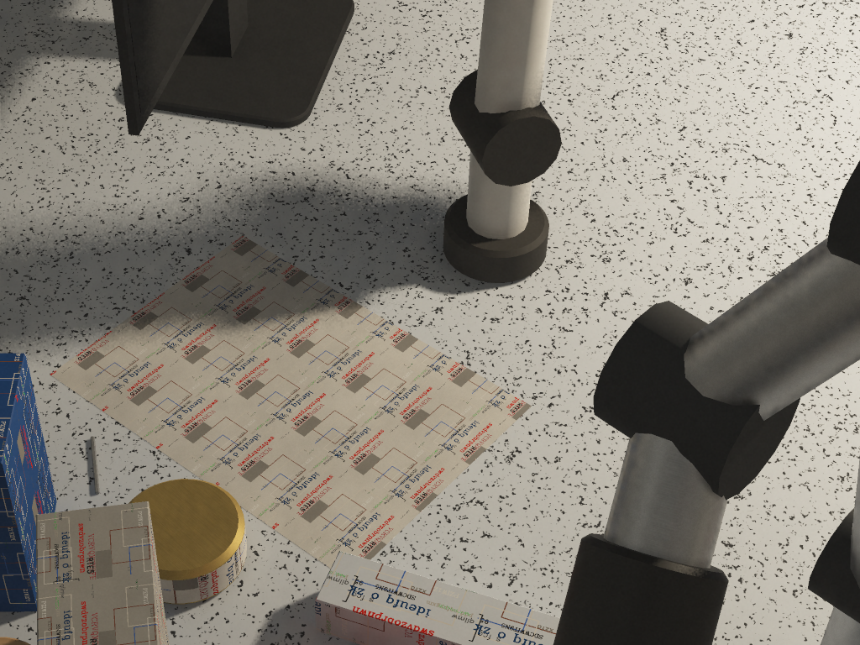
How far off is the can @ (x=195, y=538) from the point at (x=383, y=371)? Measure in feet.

0.7

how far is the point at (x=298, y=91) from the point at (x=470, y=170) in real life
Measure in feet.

0.9

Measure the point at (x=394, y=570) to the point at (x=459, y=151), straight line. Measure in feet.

1.6

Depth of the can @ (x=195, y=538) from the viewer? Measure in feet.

3.4

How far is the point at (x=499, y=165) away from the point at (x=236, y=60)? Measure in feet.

1.3

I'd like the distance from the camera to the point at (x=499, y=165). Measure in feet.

3.9

